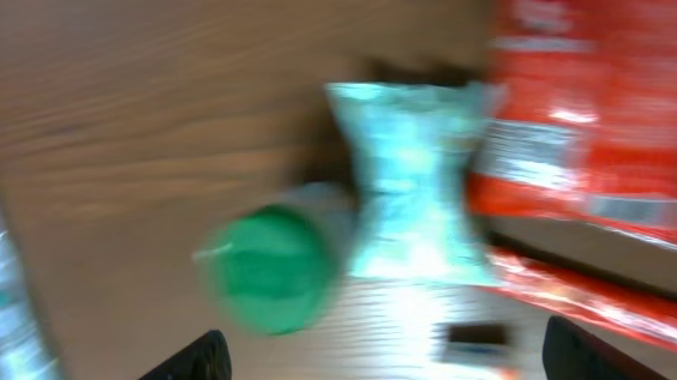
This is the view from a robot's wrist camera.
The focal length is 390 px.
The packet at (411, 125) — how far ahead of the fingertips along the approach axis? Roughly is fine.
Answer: 13 centimeters
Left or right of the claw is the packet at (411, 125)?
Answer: right
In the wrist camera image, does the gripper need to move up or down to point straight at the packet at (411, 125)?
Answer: up
